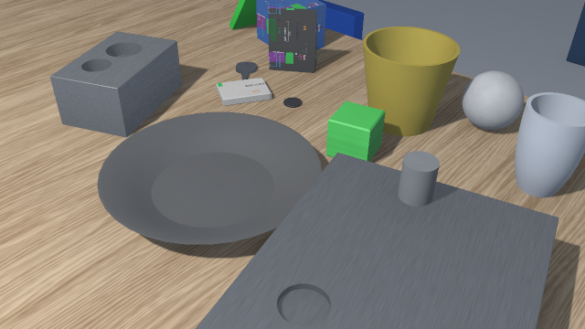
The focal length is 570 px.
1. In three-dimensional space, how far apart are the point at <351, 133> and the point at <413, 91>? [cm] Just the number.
7
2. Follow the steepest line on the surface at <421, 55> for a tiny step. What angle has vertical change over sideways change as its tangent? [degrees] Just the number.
80
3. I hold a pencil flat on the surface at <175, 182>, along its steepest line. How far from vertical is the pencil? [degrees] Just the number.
90
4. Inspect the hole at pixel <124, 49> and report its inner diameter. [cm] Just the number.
4
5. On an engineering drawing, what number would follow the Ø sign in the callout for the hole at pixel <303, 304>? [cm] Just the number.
3
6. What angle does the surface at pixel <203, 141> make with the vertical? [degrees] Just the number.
64
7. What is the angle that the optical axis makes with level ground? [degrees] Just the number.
36
